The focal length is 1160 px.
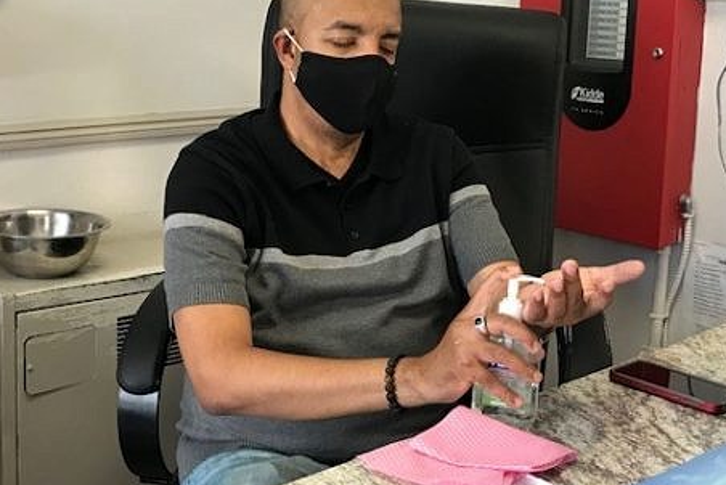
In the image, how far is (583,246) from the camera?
2.63 meters

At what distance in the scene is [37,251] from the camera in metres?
2.18

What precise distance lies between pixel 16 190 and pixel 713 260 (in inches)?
57.3

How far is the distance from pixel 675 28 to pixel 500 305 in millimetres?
1227

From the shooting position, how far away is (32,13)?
2.32 metres

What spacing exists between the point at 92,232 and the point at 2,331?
0.83ft

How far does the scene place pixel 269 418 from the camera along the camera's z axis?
1460 millimetres

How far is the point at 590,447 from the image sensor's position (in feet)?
4.00

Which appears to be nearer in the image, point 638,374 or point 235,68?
point 638,374

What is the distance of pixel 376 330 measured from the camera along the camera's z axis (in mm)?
1628

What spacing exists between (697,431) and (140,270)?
133cm

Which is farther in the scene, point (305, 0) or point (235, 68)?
point (235, 68)

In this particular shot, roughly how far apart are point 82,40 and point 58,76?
0.30 feet

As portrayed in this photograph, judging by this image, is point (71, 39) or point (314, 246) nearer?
point (314, 246)

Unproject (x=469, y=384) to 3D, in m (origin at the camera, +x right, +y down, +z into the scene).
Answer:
(0.11, 0.15, 1.25)

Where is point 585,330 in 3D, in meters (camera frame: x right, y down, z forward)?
(0.35, 0.14, 1.82)

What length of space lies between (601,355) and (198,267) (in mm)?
682

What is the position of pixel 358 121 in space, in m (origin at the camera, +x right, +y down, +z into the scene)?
(-0.01, -0.17, 1.63)

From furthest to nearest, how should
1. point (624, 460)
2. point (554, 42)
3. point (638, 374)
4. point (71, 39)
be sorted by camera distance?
point (71, 39) > point (554, 42) > point (638, 374) > point (624, 460)

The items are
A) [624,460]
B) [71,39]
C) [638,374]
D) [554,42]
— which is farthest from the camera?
[71,39]

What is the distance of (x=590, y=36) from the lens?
2.45 m

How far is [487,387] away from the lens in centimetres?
124

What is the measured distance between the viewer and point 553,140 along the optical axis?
1993 mm
